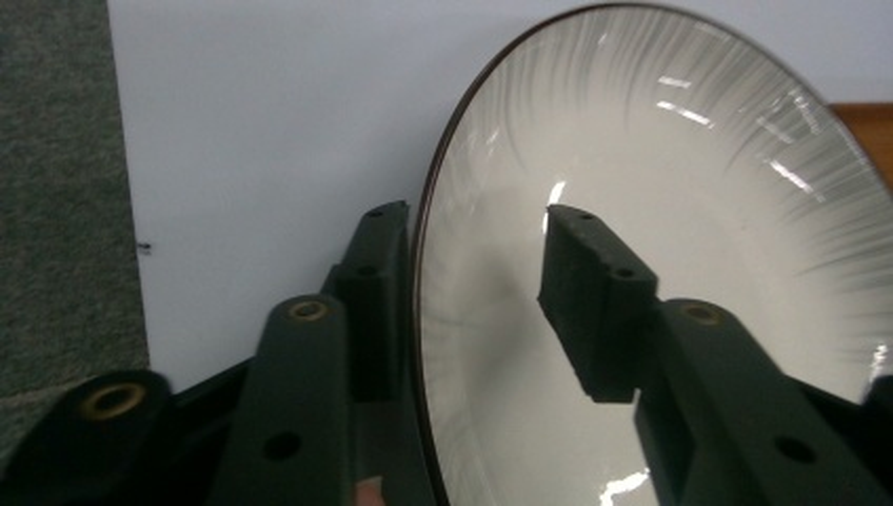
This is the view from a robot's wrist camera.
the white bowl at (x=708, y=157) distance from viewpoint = 0.15 meters.
